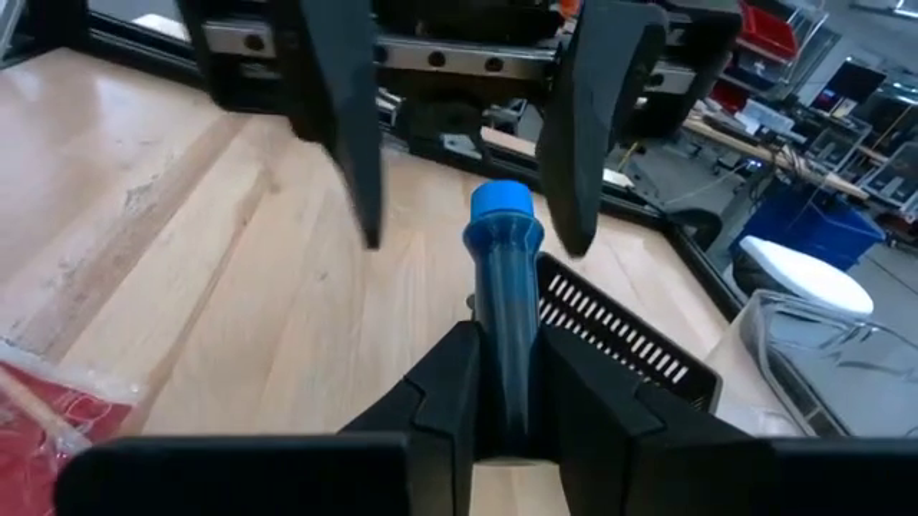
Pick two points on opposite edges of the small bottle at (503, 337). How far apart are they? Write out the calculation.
Physical size ≈ 6.4 cm
Endpoints: (503, 181), (503, 456)
Size in the image = 456 − 181 = 275 px
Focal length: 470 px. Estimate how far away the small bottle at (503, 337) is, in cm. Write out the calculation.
Depth = focal length × physical size / size in the image = 470 × 6.4 / 275 = 10.9 cm
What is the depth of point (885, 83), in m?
3.78
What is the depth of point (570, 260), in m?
0.48
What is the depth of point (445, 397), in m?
0.07
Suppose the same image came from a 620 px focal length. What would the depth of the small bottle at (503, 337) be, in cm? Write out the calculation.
Depth = focal length × physical size / size in the image = 620 × 6.4 / 275 = 14.4 cm
